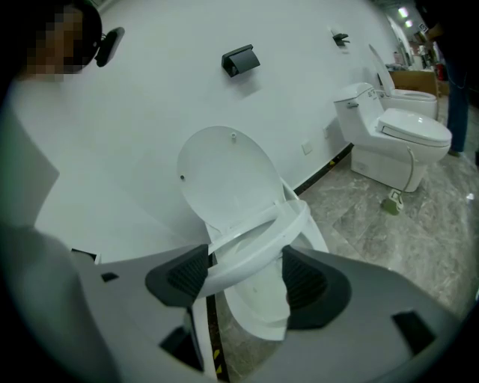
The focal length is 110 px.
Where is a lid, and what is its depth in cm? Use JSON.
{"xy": [228, 179], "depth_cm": 41.8}
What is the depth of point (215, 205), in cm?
45.2
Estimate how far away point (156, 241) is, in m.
0.64
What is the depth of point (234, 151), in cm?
37.5
